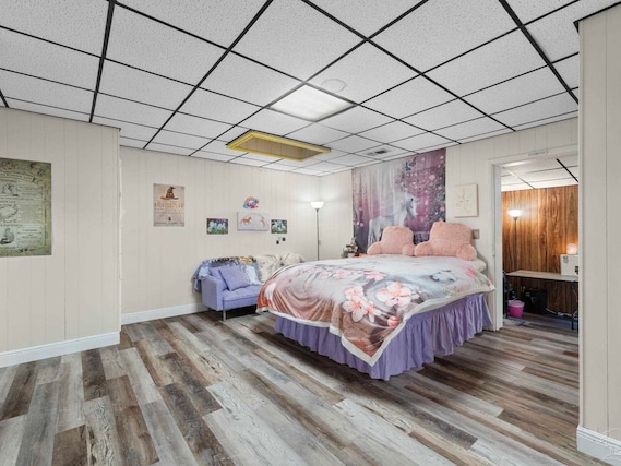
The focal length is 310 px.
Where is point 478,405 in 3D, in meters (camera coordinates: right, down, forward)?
(1.24, 1.27, 2.27)

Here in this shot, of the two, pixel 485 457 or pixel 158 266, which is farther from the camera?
pixel 158 266

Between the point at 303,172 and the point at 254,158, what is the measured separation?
141 cm

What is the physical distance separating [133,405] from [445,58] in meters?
3.42

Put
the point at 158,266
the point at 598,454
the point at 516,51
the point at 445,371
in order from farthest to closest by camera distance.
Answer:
the point at 158,266 → the point at 445,371 → the point at 516,51 → the point at 598,454

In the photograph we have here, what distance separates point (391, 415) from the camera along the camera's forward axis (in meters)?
2.16

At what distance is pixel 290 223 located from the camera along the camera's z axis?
621 centimetres

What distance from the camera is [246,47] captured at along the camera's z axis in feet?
6.79

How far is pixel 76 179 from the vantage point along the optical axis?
3.44 metres

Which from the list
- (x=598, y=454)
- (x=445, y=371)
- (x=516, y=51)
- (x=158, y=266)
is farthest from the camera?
(x=158, y=266)

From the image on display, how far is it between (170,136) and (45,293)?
2.23m

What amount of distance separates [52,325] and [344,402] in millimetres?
3158

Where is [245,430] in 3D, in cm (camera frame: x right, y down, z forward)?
(-43, 129, 202)

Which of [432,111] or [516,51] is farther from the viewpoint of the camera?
[432,111]

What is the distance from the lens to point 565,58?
220 cm

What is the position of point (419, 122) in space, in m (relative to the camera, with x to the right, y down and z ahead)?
(1.22, -1.23, 3.45)

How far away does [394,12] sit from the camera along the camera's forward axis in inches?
68.9

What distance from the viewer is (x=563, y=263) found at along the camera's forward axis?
5072mm

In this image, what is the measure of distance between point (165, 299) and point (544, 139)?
5519mm

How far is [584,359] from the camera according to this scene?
1.81m

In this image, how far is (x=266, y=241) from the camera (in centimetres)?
586

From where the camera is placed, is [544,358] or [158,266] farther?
[158,266]

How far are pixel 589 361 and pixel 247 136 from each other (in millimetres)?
3740
